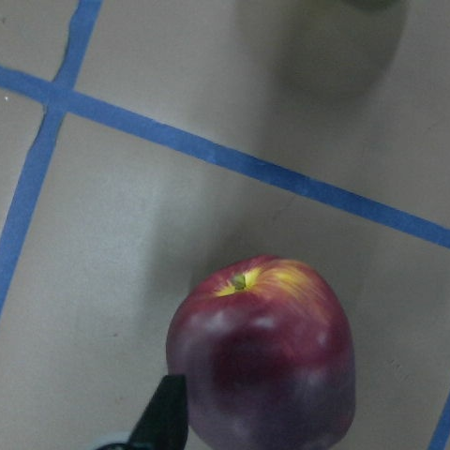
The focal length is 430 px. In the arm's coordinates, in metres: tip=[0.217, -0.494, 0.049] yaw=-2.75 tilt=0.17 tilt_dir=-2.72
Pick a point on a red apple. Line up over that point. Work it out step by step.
Red apple: pixel (260, 344)
Spot straight below the gripper: (316, 382)
Offset right in the picture ~ -0.020 m
Offset up in the picture ~ 0.017 m
Picture right, in the arm's axes = (cos(yaw), sin(yaw)) = (cos(-2.75), sin(-2.75)) = (-0.924, -0.382)
Picture up, in the arm's axes = (-sin(yaw), cos(yaw)) = (0.382, -0.924)
Move = offset right * picture right + offset up * picture up = -0.020 * (-0.924, -0.382) + 0.017 * (0.382, -0.924) = (0.025, -0.008) m
Goal = tip + move = (0.217, -0.494) + (0.025, -0.008) = (0.242, -0.502) m
Distance to move = sqrt(0.025**2 + (-0.008)**2) = 0.026 m
Lined up to begin with (within 0.02 m)? 0.026 >= 0.02, so no
